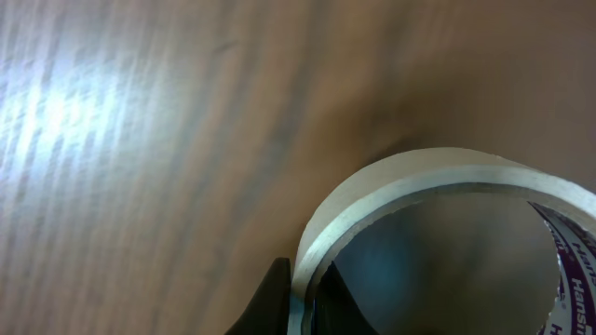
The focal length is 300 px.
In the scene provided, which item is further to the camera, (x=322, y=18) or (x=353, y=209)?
(x=322, y=18)

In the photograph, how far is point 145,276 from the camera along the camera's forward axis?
13.4 cm

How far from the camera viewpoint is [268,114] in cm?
13.6

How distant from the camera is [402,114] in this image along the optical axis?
0.151 meters

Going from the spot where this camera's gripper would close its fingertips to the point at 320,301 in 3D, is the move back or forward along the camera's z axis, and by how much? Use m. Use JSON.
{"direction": "back", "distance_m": 0.028}

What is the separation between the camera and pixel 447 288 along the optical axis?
0.174 meters

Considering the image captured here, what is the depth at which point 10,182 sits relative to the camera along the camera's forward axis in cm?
11.7

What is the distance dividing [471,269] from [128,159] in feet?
0.623

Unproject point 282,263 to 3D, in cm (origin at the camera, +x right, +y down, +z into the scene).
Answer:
(-0.5, 2.8, 8.8)

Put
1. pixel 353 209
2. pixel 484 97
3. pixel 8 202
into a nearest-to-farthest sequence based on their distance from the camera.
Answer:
1. pixel 353 209
2. pixel 8 202
3. pixel 484 97

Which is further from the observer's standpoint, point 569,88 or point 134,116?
point 569,88

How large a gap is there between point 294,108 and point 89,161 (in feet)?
0.290

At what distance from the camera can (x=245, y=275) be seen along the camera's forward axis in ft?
0.474

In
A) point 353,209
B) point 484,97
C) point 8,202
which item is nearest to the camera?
point 353,209

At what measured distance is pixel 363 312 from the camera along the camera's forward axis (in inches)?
6.40

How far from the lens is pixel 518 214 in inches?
6.98

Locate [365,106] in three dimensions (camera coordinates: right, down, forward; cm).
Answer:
(3.1, -3.0, 14.6)

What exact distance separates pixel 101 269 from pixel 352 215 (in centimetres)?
11.7

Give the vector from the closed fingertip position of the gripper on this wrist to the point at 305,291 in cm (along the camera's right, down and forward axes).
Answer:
(0.2, -0.1, -1.6)

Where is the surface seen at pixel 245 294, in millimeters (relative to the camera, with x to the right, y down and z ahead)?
(-27, 61, 146)

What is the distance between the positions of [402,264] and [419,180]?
107mm

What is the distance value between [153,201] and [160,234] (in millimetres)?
15

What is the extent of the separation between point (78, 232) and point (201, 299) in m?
0.060

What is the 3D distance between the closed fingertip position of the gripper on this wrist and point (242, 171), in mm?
58

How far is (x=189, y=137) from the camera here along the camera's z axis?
13.0 cm

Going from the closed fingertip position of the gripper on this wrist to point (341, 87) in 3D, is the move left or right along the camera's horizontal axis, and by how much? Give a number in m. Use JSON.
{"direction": "right", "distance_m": 0.020}

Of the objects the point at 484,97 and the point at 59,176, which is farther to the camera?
the point at 484,97
